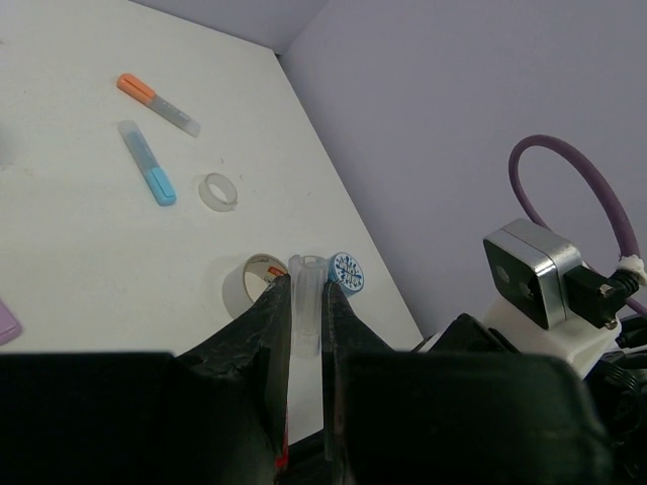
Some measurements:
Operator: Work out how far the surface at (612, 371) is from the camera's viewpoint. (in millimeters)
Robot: 254 mm
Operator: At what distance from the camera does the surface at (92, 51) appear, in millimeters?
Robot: 515 mm
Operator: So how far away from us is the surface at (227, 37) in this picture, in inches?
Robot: 30.1 in
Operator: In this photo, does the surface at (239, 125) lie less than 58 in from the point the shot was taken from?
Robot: Yes
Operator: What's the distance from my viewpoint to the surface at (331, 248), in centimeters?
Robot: 68.7 cm
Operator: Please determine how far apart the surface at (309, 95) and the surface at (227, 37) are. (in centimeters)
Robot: 20.4 cm
